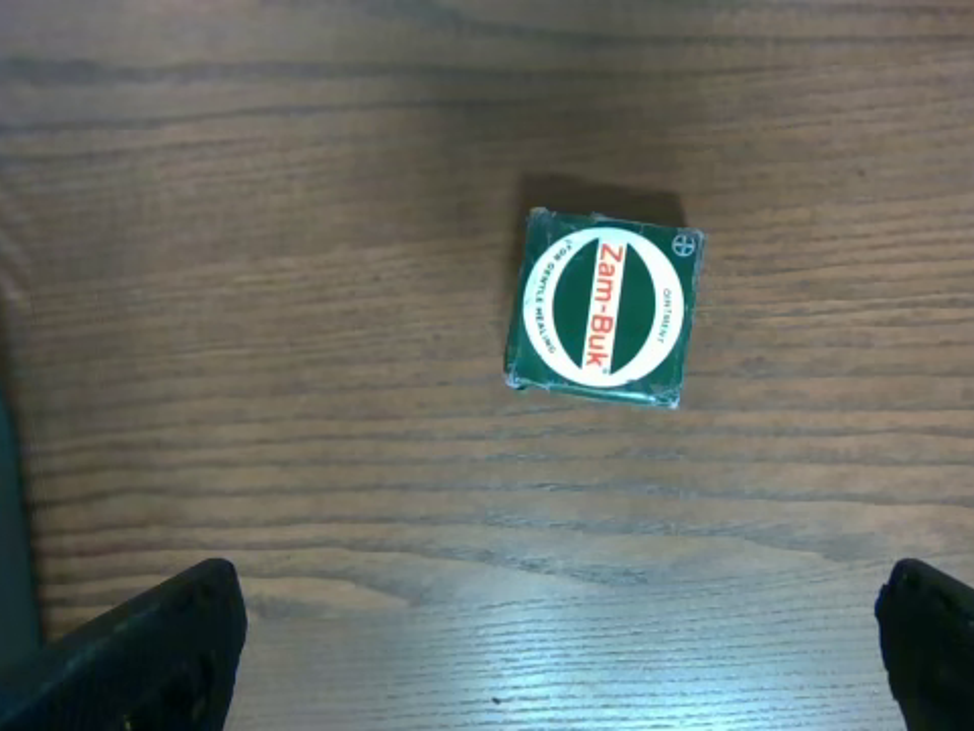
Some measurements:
1. How far forward, along the gripper's axis, is the teal packet from the tips of the jaws (centimeters)?
That'd be 14.2cm.
2. Need the left-right offset of the teal packet wrt the fingertips. Use centimeters.
It comes to 1.7cm to the right.
